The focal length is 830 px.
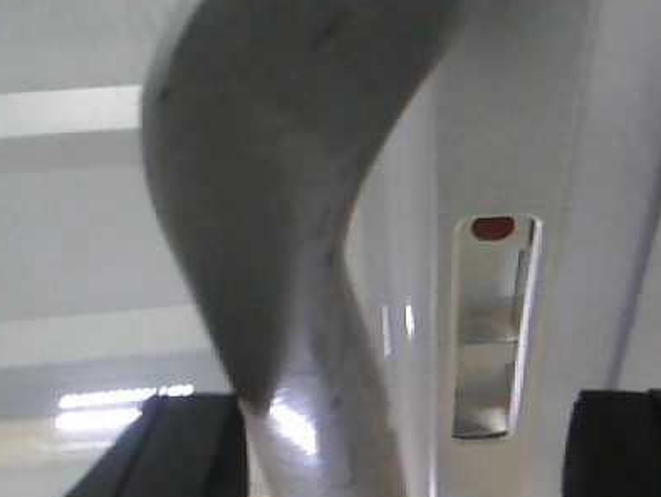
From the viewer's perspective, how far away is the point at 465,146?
172mm

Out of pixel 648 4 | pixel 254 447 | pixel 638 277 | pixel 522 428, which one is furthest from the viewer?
pixel 522 428

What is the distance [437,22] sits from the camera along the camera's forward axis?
0.234ft

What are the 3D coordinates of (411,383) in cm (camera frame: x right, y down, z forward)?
(2.3, 3.8, 23.3)

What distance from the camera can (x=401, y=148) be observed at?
17.7 cm

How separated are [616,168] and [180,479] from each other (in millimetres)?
133

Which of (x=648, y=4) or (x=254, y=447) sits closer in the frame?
(x=254, y=447)

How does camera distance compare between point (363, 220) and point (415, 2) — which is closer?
point (415, 2)

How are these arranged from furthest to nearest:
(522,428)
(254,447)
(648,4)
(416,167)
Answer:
(522,428)
(416,167)
(648,4)
(254,447)

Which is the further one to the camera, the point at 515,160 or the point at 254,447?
the point at 515,160

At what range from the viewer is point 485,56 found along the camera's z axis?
0.16 m

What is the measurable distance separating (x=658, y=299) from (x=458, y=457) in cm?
7.9

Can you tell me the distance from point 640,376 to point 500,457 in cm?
4.9

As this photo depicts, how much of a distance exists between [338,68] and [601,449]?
0.05 m

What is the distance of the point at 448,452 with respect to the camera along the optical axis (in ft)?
0.81

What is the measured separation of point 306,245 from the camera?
8.4 centimetres

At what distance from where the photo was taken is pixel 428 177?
179 millimetres

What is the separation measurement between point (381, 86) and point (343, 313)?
28mm

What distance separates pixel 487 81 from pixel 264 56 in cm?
9.8

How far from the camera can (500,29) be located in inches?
6.00

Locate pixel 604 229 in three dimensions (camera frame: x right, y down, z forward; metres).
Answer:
(0.066, -0.005, 0.196)

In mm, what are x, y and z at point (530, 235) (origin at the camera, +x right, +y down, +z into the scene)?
(48, -3, 194)

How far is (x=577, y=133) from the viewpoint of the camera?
0.17 m
